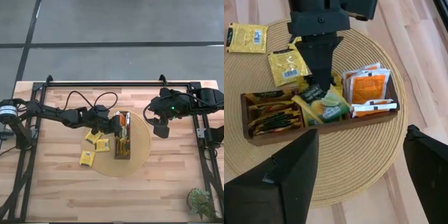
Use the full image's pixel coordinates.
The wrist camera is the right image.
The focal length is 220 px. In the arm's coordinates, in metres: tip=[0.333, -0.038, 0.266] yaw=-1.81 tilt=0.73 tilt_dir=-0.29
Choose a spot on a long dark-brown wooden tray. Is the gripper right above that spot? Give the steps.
Long dark-brown wooden tray: pixel (260, 133)
Where the gripper would land: (342, 172)
Gap right in the image ≈ -0.126 m
Gap up in the image ≈ 0.052 m
Image right, in the arm's axes = (cos(yaw), sin(yaw)) = (cos(-1.81), sin(-1.81)) = (-0.237, -0.972)
Image up, in the arm's axes = (-sin(yaw), cos(yaw)) = (0.972, -0.237)
Move = gap right × image right + gap up × image up = -0.126 × (-0.237, -0.972) + 0.052 × (0.972, -0.237) = (0.080, 0.110) m
Goal = tip + move = (0.333, -0.038) + (0.080, 0.110) = (0.413, 0.072) m
Length of the move = √(0.080² + 0.110²) = 0.136 m
Lined up (within 0.02 m)? 0.136 ≥ 0.02, so no
